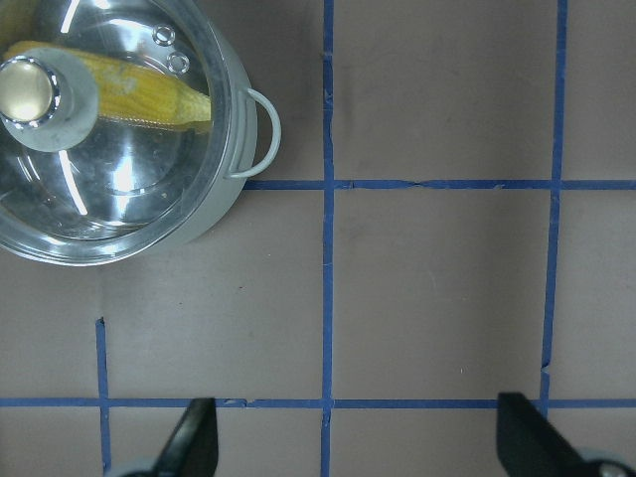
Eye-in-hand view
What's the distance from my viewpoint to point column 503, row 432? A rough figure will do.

0.14 m

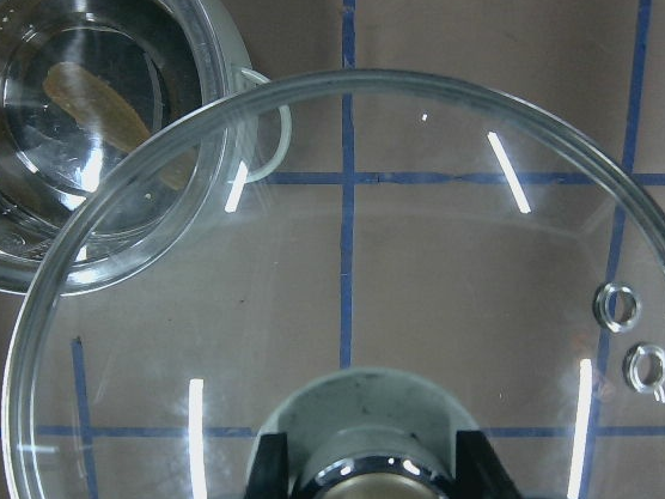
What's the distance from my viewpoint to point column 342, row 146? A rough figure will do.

0.47 m

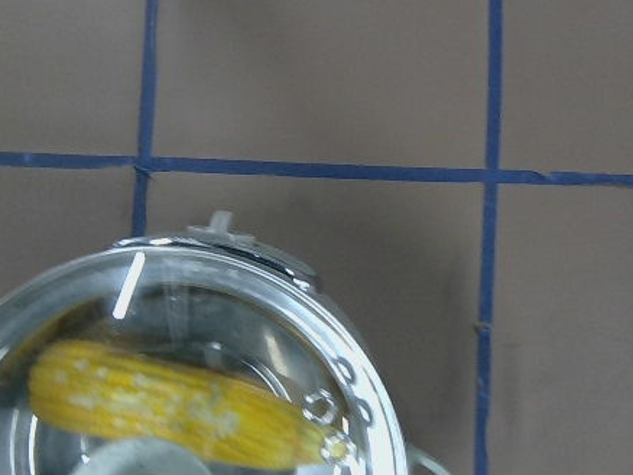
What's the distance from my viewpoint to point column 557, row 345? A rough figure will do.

0.46 m

